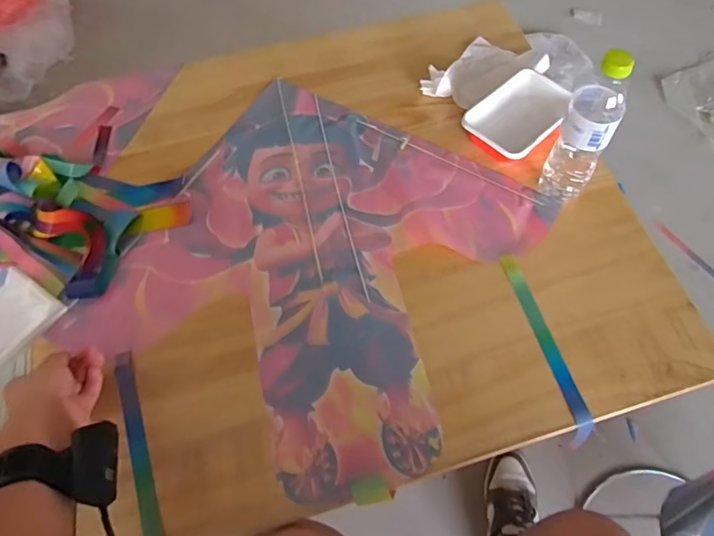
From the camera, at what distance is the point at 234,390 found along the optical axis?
60.0 centimetres

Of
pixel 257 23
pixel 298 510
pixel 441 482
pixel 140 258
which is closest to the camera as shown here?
pixel 298 510

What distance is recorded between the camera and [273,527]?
1.730ft

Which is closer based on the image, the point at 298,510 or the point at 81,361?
the point at 298,510

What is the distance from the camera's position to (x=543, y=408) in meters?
0.54

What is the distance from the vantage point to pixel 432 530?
948mm

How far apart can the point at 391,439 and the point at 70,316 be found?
0.45m

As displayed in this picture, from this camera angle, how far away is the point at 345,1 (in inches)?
69.28

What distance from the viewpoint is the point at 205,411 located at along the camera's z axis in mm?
592

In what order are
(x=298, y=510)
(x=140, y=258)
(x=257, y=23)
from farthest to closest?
(x=257, y=23), (x=140, y=258), (x=298, y=510)

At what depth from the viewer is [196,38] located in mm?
1804

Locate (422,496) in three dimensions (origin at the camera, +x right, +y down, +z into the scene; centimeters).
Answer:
(13.8, 47.5, 98.6)

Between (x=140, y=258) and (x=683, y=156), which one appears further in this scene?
(x=683, y=156)

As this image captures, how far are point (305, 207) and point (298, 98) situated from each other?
21.9 centimetres

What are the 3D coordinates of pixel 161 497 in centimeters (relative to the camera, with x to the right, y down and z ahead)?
(-21.0, 25.0, 54.5)

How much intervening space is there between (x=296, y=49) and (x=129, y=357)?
1.847 ft

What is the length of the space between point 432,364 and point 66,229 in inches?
21.34

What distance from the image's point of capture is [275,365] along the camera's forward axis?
0.61 m

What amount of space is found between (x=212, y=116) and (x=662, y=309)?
737mm

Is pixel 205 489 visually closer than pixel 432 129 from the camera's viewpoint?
Yes

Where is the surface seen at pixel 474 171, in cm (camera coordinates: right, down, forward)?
(18.1, -14.8, 71.3)

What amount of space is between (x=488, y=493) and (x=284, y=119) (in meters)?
0.79

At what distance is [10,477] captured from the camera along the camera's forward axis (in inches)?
16.64
